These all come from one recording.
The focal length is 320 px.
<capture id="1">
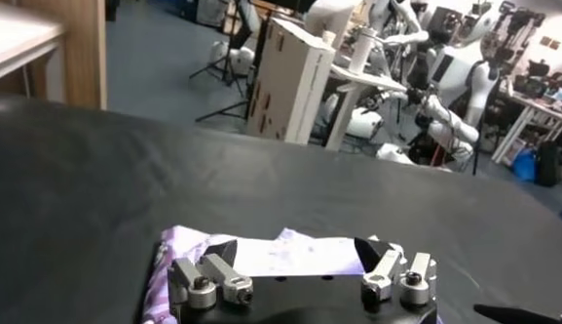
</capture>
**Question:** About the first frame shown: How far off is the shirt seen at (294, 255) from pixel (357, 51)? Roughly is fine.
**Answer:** roughly 1228 millimeters

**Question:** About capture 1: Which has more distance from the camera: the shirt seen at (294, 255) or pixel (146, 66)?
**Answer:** Pixel (146, 66) is more distant.

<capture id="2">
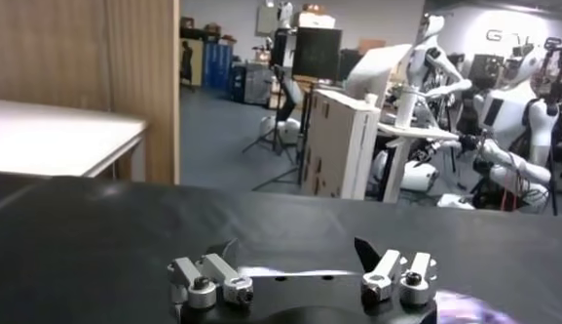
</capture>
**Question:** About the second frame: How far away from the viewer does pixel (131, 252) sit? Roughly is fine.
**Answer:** Around 412 millimeters.

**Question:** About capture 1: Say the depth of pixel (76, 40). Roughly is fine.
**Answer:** Close to 946 millimeters.

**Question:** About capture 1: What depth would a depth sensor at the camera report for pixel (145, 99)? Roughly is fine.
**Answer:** About 2542 millimeters from the camera.

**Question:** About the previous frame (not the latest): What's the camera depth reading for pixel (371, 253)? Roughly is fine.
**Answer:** Approximately 207 millimeters.

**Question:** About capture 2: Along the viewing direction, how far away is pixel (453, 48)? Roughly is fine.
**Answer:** The camera is 6405 millimeters from pixel (453, 48).

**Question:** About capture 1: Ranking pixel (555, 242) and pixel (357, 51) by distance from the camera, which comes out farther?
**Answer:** Probably pixel (357, 51).

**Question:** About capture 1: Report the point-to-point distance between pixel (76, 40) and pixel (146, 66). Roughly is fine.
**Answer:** 2457 millimeters

